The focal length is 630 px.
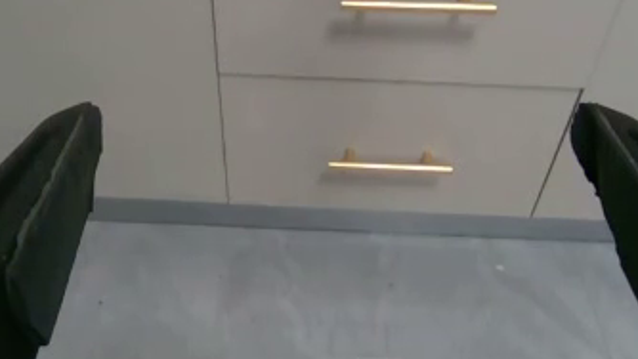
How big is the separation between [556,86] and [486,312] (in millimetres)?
342

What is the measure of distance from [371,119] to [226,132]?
0.576 ft

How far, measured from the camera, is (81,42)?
66.2cm

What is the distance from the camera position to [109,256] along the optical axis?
0.91 meters

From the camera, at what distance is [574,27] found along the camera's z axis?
64.1 centimetres

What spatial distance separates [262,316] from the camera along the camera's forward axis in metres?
0.86

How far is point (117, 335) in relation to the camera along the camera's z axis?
83.6 cm

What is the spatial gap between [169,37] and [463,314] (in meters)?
0.54

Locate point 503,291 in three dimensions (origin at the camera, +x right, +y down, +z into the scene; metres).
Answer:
(0.258, 0.156, 0.907)

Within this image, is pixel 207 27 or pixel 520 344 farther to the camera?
pixel 520 344

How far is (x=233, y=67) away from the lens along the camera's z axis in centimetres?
68.4

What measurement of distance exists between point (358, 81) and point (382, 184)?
0.572ft

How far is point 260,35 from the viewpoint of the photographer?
651 mm

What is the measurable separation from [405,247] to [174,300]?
0.34 meters

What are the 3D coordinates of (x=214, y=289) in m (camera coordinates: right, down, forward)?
(-0.147, 0.152, 0.885)

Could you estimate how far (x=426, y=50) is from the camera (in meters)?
0.66

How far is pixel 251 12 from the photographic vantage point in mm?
631

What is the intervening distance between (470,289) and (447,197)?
0.15 metres

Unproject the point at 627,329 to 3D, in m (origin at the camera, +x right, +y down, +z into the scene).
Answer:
(0.417, 0.202, 0.880)

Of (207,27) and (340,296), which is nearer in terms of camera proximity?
(207,27)

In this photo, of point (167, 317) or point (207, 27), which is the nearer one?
point (207, 27)
